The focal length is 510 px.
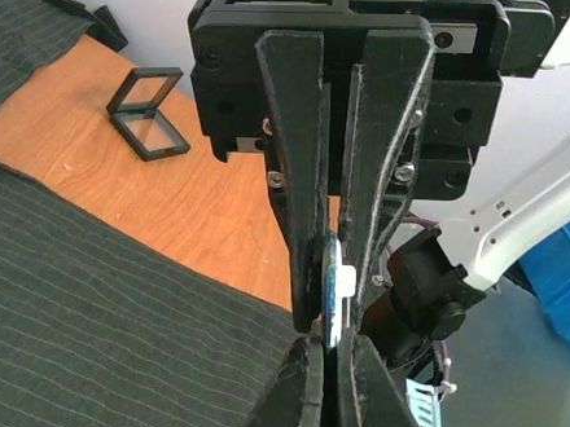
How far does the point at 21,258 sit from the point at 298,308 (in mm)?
358

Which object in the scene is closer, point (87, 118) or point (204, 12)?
point (204, 12)

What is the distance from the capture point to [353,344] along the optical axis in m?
0.087

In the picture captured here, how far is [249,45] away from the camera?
0.150 meters

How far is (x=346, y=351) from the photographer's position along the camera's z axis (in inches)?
3.31

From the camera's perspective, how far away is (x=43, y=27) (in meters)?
0.619

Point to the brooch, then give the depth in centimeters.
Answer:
[334, 293], 9.6 centimeters

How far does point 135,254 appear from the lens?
1.534 feet

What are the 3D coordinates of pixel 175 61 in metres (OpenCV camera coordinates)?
(-0.155, -0.217, 0.722)

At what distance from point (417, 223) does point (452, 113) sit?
0.627m

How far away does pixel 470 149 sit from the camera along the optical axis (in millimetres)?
178

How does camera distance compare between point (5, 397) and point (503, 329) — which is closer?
point (5, 397)

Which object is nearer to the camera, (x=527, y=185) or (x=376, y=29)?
(x=376, y=29)

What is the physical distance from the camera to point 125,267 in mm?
452

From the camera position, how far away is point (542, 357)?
749mm

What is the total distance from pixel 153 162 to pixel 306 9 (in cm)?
45.1

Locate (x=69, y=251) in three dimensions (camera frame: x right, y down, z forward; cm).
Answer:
(-17.7, 3.1, 43.3)

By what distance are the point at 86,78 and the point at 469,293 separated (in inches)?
19.30
